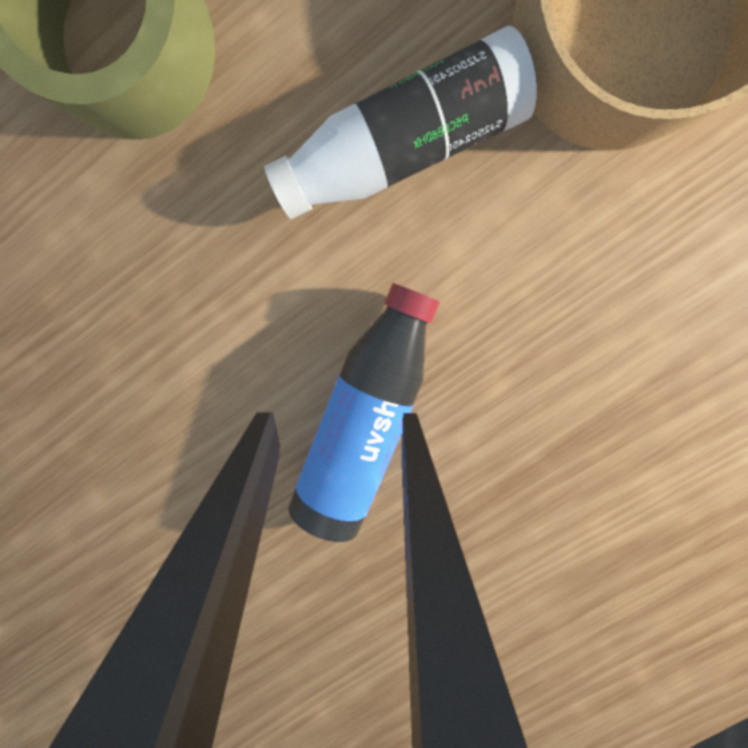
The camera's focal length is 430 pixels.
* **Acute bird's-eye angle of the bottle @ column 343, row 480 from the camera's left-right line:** 68 deg
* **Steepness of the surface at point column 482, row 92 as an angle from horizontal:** 18 deg
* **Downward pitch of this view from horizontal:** 80 deg
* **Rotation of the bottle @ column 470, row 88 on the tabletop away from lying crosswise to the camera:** 24 deg
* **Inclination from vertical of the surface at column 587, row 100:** 0 deg
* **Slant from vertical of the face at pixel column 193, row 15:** 0 deg
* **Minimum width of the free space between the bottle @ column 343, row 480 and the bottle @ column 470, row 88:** 50 mm
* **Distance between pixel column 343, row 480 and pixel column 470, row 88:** 212 mm
